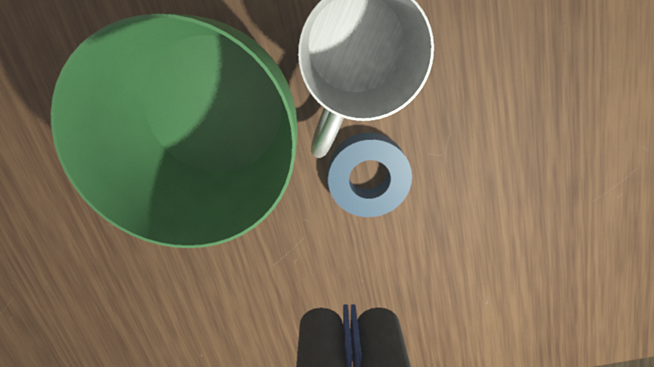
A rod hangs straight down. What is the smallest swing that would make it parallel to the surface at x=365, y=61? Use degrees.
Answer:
90
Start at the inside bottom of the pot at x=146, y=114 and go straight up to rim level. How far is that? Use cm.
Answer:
9.0
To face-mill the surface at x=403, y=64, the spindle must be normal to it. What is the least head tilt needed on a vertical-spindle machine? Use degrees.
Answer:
87
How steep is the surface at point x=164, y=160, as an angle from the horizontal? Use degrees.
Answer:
69
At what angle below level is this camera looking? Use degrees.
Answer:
67
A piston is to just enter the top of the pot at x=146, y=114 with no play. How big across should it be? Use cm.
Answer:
13.0
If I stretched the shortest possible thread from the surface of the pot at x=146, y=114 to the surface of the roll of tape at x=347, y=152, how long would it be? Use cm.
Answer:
3.8
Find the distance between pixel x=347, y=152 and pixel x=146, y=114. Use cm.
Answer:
15.4
